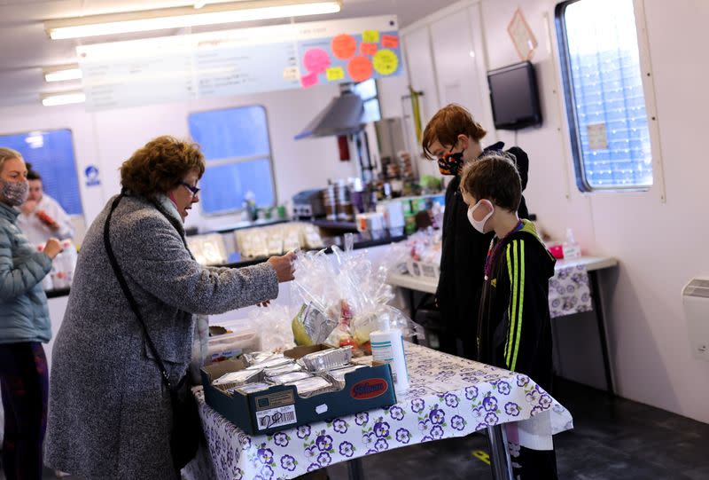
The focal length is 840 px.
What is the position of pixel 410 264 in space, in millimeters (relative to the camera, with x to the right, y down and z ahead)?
(362, 160, 5430)

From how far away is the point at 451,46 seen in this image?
623 centimetres

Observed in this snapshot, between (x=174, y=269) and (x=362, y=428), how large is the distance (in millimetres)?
757

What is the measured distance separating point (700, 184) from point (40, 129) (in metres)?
8.32

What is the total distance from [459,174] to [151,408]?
4.97 ft

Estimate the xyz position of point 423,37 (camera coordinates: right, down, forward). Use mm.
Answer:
(541, -1591, 6652)

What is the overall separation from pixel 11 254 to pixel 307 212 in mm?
5649

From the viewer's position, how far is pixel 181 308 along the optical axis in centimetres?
254

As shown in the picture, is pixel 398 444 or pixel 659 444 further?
pixel 659 444

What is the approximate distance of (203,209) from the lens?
10.9 metres

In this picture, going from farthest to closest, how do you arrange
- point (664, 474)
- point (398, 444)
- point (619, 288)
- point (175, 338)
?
point (619, 288)
point (664, 474)
point (175, 338)
point (398, 444)

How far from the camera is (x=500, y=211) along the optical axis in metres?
2.77

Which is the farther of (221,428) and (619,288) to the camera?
(619,288)

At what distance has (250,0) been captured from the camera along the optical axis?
4.94 m

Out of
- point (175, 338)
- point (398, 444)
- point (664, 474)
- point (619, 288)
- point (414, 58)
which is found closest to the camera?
point (398, 444)

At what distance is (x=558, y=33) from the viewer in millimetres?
4949

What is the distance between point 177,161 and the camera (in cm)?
269

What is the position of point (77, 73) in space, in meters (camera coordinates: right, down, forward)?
(-2.22, -1.34, 6.78)

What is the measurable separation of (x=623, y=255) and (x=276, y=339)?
92.7 inches

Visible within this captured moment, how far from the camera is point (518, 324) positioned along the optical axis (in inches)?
102

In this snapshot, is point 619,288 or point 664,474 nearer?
point 664,474

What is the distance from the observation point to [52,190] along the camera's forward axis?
416 inches

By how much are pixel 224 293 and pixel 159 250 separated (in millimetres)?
233
